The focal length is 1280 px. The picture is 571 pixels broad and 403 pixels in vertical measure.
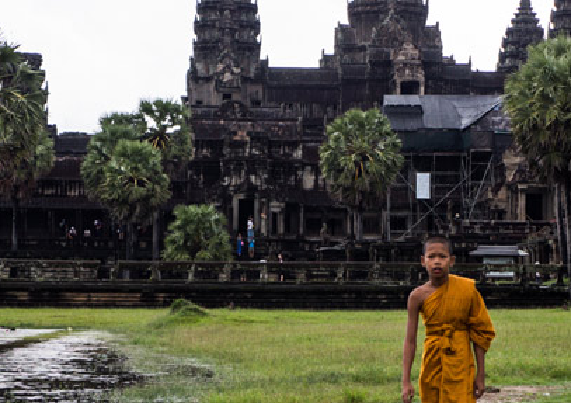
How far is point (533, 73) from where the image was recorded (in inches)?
1703

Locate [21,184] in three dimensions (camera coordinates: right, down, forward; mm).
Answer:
(-14966, -952, 73560)

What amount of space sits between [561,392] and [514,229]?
49493 mm

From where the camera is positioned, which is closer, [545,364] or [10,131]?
[545,364]

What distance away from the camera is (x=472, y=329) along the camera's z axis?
27.5 feet

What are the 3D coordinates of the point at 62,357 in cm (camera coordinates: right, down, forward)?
(-389, 272, 2252)

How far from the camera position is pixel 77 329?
32.4m

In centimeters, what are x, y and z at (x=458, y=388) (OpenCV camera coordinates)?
(111, 120, 813)

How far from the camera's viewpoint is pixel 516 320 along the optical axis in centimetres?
3250

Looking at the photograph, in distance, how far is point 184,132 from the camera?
250ft

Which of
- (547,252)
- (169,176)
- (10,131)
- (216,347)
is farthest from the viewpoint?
(169,176)

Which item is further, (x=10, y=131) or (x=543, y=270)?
(x=543, y=270)

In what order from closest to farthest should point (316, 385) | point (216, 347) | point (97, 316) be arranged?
point (316, 385) → point (216, 347) → point (97, 316)

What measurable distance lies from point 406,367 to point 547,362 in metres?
10.4

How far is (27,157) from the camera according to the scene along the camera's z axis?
1260 inches

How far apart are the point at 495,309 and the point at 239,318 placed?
10506mm

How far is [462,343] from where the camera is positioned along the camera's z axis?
8275mm

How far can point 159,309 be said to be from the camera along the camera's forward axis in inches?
1718

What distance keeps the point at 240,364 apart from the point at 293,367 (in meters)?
1.75

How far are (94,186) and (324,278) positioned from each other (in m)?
28.3

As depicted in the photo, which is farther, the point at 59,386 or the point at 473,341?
the point at 59,386

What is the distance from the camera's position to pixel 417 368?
61.7ft

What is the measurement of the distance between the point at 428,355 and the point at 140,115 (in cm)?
6815
